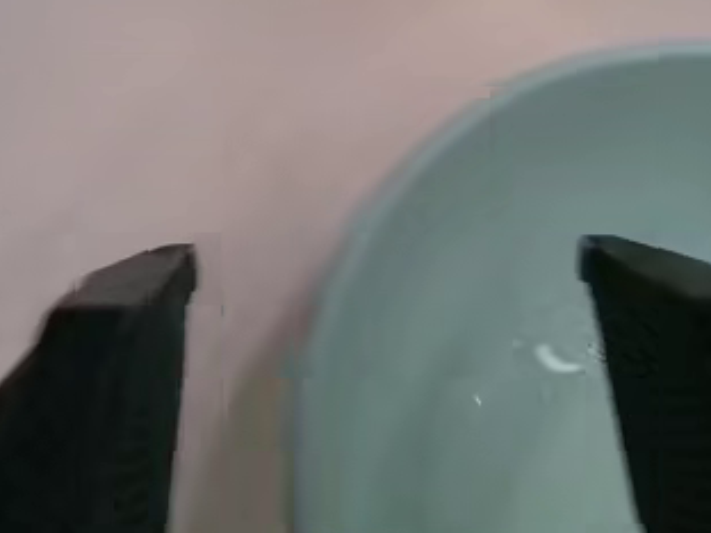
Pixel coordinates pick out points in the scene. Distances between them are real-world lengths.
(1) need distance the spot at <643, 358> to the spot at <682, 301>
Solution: Roughly 11 millimetres.
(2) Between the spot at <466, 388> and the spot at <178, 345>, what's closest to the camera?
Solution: The spot at <178, 345>.
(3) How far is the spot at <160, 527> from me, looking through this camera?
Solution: Roughly 84 millimetres.
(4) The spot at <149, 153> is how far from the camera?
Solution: Roughly 161 millimetres.
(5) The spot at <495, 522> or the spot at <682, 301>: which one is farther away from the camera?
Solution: The spot at <495, 522>.
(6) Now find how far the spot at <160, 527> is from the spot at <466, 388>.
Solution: Roughly 52 millimetres.
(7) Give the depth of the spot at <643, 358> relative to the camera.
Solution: Roughly 89 millimetres.
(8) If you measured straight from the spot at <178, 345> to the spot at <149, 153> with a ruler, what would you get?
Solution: Roughly 77 millimetres.
